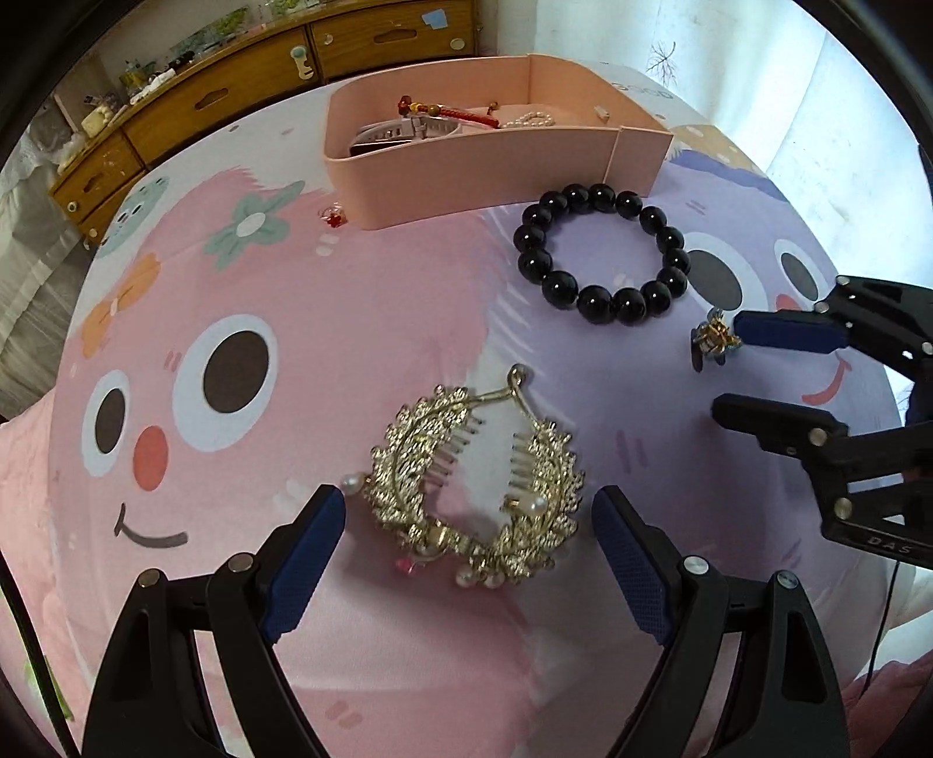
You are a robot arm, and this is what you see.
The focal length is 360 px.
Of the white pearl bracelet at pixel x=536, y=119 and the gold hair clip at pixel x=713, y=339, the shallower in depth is the gold hair clip.
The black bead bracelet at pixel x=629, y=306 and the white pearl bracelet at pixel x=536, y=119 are 0.178 m apart.
